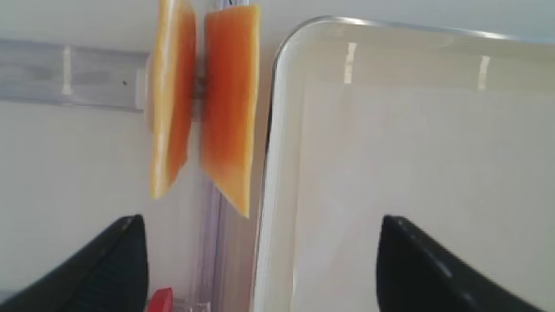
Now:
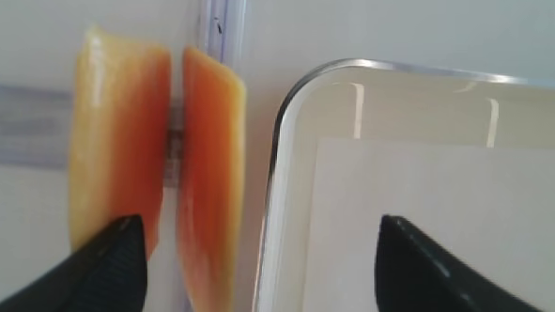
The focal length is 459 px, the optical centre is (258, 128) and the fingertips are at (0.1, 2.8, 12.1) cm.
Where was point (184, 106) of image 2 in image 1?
[206, 58]
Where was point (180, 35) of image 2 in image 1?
[202, 5]
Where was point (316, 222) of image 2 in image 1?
[308, 149]
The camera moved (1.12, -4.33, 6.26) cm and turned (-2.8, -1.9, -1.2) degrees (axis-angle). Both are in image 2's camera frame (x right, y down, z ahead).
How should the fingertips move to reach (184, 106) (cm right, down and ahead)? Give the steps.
In image 1: (206, 58)
Lens distortion: small
Without the rotation = (206, 58) rotated by (2.8, 1.9, 1.2) degrees = (223, 34)
Shift in y = 34 − 106 = -72 px
Pixels from centre = 34 − 128 = -94 px
Depth = (focal length × move down − pixels from centre × move ahead) / shift = (459 × (-4.33) − (-94) × 6.26) / (-72) = (-1987.47 − (-588.44)) / (-72) = -1399.03 / (-72) = 19.4 cm
Right of the camera = (x − centre x) × depth / focal length = (184 − 258) × 19.4 / 459 = -3.1 cm
Down from the camera = (y − centre y) × depth / focal length = (106 − 128) × 19.4 / 459 = -0.9 cm
From the fingertips = (right, down, depth) − fingertips = (-3.1, -0.9, 19.4) − (0.1, 2.8, 12.1) = (-3.2, -3.7, 7.3) cm
Between the fingers? no
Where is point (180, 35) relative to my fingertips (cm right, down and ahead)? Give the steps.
In image 1: (202, 5)
Lens distortion: small
Without the rotation = (202, 5) rotated by (2.8, 1.9, 1.2) degrees = (220, -20)
Shift in y = -20 − 35 = -55 px
Pixels from centre = -20 − 128 = -148 px
Depth = (focal length × move down − pixels from centre × move ahead) / shift = (459 × (-4.33) − (-148) × 6.26) / (-55) = (-1987.47 − (-926.48)) / (-55) = -1060.99 / (-55) = 19.3 cm
Right of the camera = (x − centre x) × depth / focal length = (180 − 258) × 19.3 / 459 = -3.3 cm
Down from the camera = (y − centre y) × depth / focal length = (35 − 128) × 19.3 / 459 = -3.9 cm
From the fingertips = (right, down, depth) − fingertips = (-3.3, -3.9, 19.3) − (0.1, 2.8, 12.1) = (-3.4, -6.7, 7.2) cm
Between the fingers? no
